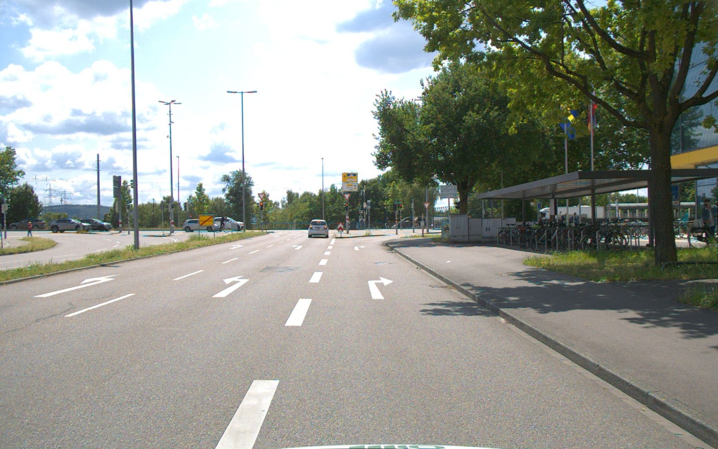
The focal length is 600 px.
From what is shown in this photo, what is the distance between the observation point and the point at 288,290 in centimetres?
1324

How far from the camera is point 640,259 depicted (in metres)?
17.1

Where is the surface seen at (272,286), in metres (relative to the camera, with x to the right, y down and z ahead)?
(-2.18, 1.46, 14.22)

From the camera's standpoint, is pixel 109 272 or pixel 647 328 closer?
pixel 647 328

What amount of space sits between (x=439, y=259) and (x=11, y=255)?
29.5 metres

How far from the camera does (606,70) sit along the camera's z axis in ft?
48.1

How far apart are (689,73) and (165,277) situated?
13740 mm

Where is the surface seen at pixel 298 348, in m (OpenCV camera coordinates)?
(-0.79, 1.45, 7.21)

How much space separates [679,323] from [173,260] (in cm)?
1834

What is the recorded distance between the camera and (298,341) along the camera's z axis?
771 centimetres

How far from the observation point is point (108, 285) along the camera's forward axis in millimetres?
14099

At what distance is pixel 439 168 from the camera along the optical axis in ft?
122

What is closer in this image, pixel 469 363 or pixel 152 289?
pixel 469 363

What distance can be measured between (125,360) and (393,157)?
113 ft

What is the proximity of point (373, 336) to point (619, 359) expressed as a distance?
3083mm

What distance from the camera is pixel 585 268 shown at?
15637 mm

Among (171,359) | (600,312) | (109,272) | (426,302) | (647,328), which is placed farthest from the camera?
(109,272)

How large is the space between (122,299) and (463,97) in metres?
27.3

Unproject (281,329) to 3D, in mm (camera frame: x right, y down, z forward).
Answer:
(-1177, 1461, 8559)

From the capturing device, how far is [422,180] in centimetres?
4514

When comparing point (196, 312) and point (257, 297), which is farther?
point (257, 297)

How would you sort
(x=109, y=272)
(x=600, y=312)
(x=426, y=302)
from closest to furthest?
(x=600, y=312) → (x=426, y=302) → (x=109, y=272)

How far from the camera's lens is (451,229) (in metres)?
34.8
